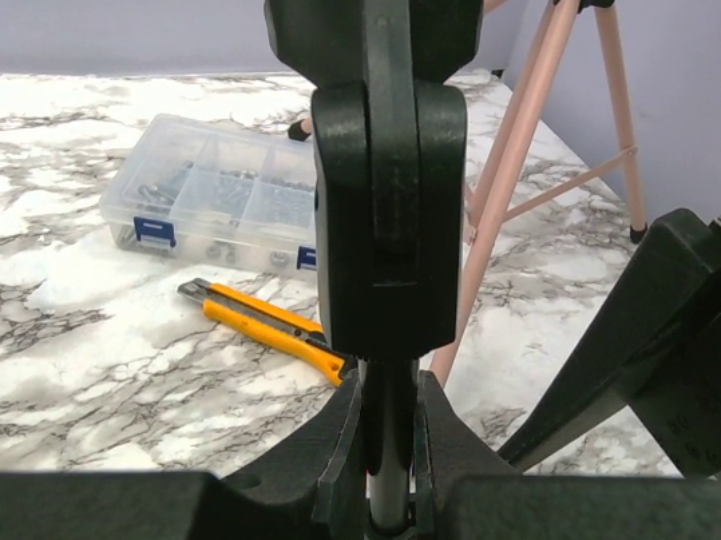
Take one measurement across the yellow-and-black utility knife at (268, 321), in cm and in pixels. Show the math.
Actual size ≈ 2.9 cm
Edge pixels: (258, 341), (276, 306)
Apparent size = √((276 − 258)² + (341 − 306)²) = 39 px
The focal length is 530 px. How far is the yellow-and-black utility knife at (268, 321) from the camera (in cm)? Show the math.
Depth = focal length × actual size / apparent size = 530 × 2.9 / 39 = 39.4 cm
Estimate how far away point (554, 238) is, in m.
0.551
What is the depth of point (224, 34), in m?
0.593
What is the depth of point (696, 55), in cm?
55.7
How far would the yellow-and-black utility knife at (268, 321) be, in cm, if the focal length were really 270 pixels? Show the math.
Depth = focal length × actual size / apparent size = 270 × 2.9 / 39 = 20.1 cm
